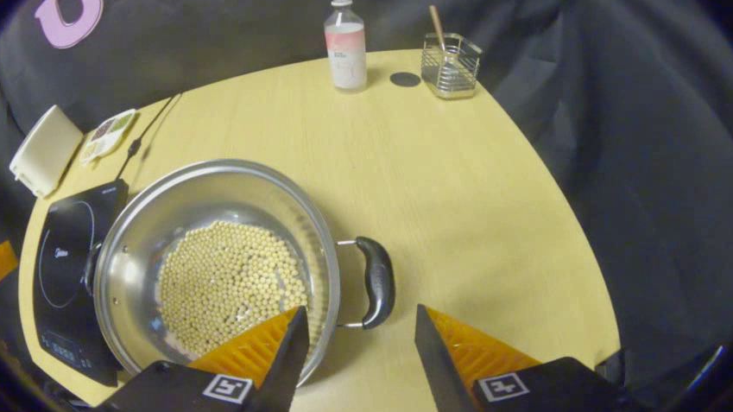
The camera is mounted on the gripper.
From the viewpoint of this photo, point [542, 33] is 19 in away.
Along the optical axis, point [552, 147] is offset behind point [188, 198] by 19 in.
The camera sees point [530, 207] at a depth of 12 in.
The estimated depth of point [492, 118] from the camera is 16 in.
